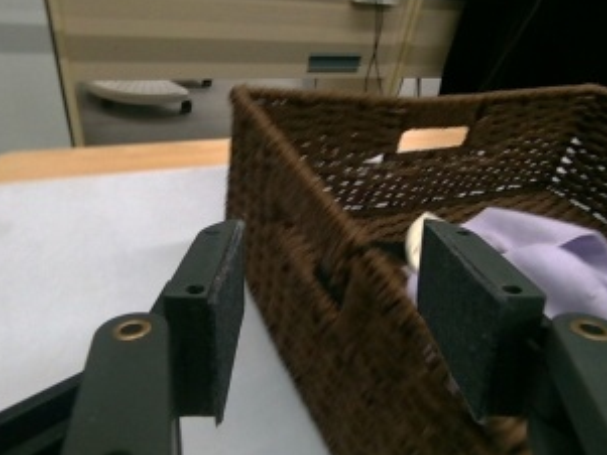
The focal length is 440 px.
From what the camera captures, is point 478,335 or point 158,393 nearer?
point 158,393

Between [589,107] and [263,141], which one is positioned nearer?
[263,141]

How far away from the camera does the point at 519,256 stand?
0.988ft

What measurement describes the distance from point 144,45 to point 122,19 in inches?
3.73

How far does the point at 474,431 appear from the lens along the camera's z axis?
0.425ft

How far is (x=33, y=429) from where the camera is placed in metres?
0.060

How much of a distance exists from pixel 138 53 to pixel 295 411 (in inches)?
54.54

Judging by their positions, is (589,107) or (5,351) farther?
(589,107)

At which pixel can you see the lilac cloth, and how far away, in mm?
(555,254), 289 mm

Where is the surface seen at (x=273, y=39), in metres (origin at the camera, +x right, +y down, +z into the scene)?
(-0.105, -0.646, 1.497)

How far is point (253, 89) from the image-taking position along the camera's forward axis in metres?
0.299

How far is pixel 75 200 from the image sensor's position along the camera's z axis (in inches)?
14.43

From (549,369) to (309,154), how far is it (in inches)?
11.50

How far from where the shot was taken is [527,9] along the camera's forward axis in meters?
1.396

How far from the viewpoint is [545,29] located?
1447 mm

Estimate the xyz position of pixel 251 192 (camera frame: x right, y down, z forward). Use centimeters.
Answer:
(-3.4, -2.3, 28.3)

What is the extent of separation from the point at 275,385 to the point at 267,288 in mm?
58

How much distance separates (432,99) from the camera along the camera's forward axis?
369 mm
